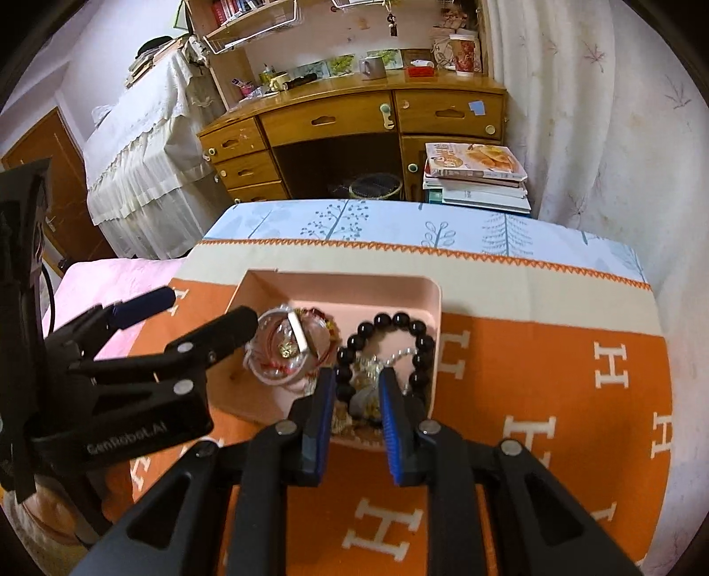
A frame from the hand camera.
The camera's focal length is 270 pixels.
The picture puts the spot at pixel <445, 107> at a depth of 24.5 inches.
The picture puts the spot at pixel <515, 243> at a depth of 10.3 inches.
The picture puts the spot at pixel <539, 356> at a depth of 7.4 inches.
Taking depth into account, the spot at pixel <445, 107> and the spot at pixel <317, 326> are 31.0 inches apart.
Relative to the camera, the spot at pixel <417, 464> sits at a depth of 2.7 inches.
